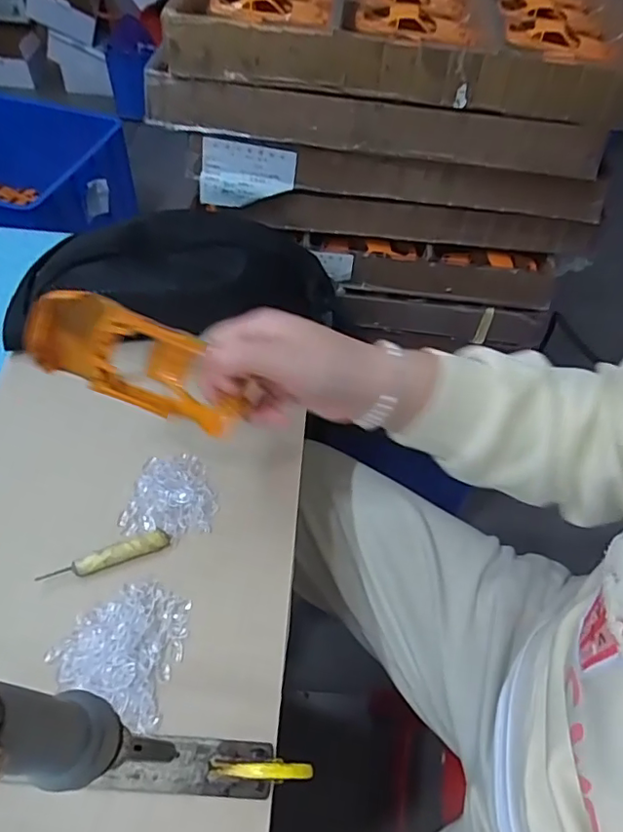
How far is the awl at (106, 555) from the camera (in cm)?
38.6
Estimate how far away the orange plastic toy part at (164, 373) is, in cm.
34.9
